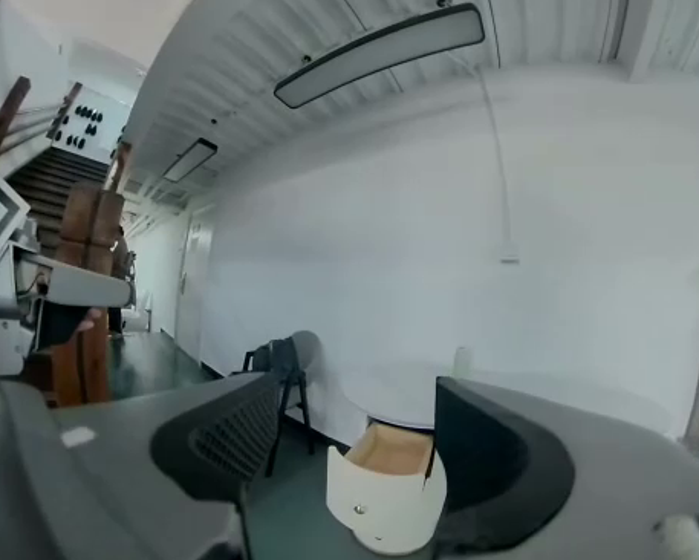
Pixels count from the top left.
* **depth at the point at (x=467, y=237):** 3.5 ft
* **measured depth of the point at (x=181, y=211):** 11.6 ft
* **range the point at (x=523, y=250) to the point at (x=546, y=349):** 1.6 ft
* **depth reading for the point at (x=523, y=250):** 3.0 ft
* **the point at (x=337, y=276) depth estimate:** 4.9 ft
